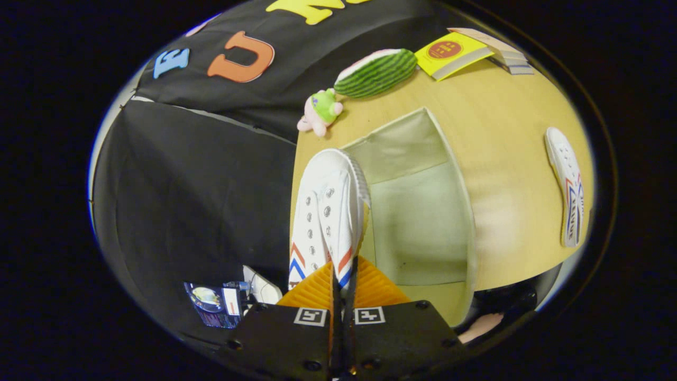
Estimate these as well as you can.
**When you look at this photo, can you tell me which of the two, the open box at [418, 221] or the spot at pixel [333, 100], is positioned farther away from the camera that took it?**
spot at pixel [333, 100]

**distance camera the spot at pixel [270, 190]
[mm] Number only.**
932

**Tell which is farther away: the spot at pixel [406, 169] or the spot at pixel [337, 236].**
spot at pixel [406, 169]

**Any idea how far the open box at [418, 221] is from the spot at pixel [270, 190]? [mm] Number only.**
849

